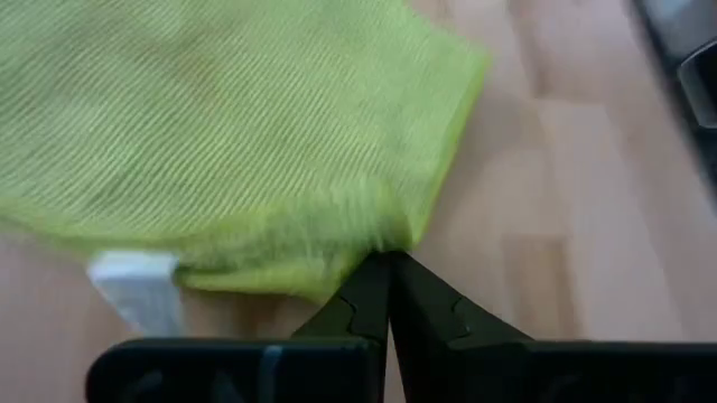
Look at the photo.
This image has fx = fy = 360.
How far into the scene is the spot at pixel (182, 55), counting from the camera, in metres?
Approx. 0.126 metres
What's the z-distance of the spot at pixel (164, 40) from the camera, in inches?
Approx. 5.0 inches
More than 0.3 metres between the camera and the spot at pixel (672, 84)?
No
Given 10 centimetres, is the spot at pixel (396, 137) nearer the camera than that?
No
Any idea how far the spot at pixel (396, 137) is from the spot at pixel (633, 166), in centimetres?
Approx. 12.4 centimetres
